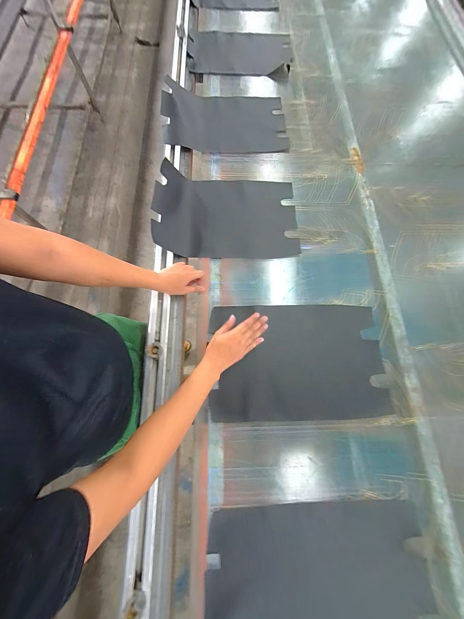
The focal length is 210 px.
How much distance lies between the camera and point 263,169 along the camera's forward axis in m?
0.78

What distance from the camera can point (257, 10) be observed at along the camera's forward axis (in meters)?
1.01

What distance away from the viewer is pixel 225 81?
0.88 m

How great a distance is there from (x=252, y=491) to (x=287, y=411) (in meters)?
0.20

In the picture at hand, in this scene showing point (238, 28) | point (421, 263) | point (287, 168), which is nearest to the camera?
point (421, 263)

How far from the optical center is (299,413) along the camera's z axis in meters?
0.54

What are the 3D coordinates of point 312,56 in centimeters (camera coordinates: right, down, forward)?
(36.4, -114.4, 94.2)

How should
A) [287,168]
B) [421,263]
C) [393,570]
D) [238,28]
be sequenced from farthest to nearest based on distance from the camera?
[238,28] > [287,168] > [421,263] > [393,570]

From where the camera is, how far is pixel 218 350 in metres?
0.49

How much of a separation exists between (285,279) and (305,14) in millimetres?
1485

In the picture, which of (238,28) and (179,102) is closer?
(179,102)

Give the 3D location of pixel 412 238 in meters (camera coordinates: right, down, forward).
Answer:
(0.606, -0.238, 0.698)

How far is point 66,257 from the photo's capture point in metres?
0.34

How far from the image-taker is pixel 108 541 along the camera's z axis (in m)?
1.03

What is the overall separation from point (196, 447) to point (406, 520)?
20.54 inches

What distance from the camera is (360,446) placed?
517 millimetres

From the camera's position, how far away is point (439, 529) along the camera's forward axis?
1.543 feet

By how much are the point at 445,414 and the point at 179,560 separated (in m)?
0.71

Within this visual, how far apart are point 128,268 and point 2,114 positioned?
2273 millimetres

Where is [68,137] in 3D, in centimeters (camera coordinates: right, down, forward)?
(-125.4, -132.1, 159.7)

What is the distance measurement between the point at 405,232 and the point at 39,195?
2.18m

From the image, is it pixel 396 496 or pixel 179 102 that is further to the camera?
pixel 179 102
